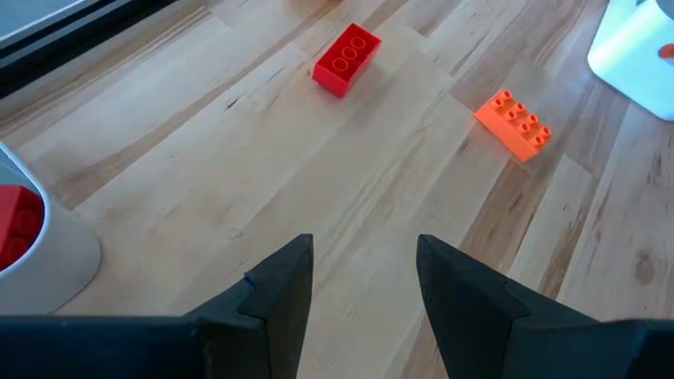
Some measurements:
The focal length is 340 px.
**Would pushing the red block @ [342, 63] to the right, as seen from the camera, move it toward the small orange rectangular plastic brick @ [516, 126]?**
yes

**If the wrist rolled 180 degrees so the camera is upside down, would the small orange rectangular plastic brick @ [516, 126] show up to the left or right of the red block @ [342, 63]?**
left

